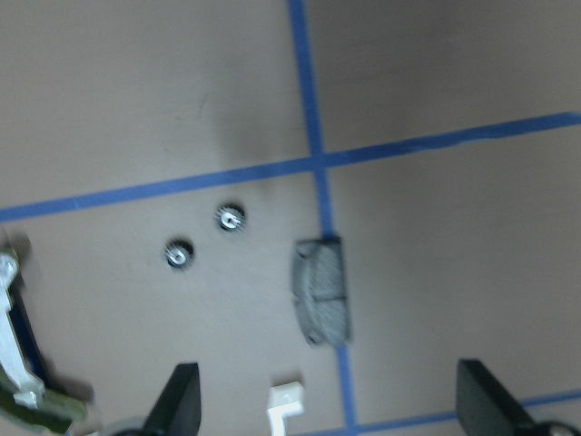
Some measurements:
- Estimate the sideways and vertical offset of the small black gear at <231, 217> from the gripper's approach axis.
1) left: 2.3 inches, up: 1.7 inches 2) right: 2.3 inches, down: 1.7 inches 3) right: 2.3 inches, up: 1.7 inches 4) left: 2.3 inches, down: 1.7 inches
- 1)
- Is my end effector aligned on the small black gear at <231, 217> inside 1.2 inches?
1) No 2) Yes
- 1)
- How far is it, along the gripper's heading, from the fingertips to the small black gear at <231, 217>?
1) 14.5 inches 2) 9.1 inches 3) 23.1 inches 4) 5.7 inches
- 4)
